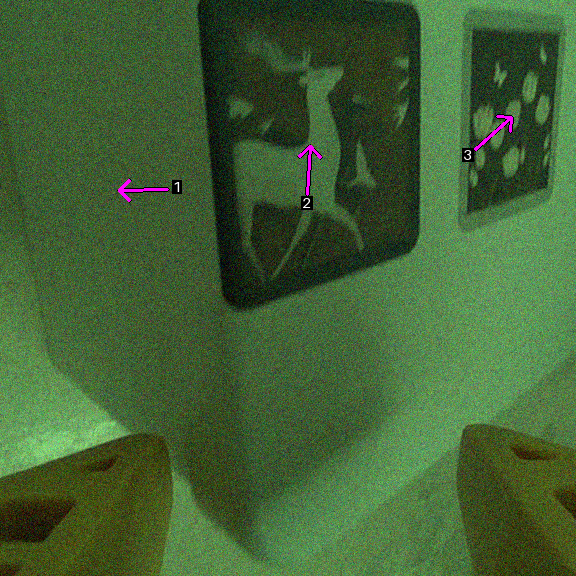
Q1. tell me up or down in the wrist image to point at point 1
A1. Up.

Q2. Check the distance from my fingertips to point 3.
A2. 7.4 cm.

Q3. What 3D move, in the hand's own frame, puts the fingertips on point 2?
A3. Right by 0.0 cm / up by 5.0 cm / forward by 0.7 cm.

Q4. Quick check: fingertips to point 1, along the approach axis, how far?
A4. 1.6 cm.

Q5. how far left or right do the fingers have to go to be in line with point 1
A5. Left by 3.0 cm.

